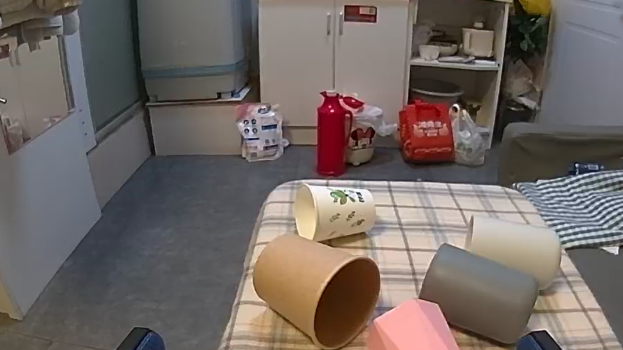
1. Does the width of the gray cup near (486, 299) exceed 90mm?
no
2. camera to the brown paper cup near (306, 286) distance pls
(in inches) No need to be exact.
13in
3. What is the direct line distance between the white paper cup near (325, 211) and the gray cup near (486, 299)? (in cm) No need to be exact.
20cm
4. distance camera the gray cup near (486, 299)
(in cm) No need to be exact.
36cm
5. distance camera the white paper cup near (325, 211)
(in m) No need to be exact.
0.48m
